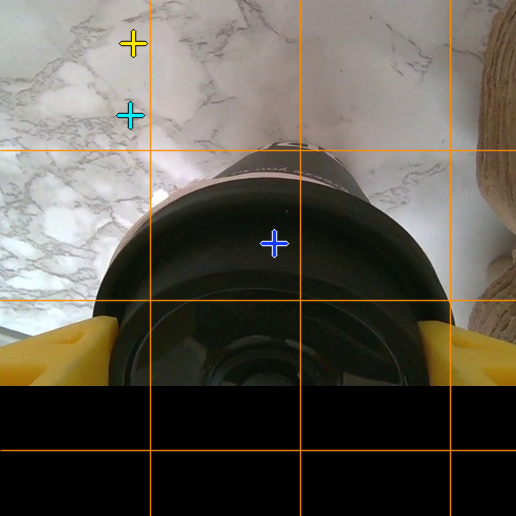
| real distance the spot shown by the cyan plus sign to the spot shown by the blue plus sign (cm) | 15 |
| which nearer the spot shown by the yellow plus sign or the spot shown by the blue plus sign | spot shown by the blue plus sign |
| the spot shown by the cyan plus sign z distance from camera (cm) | 21 |
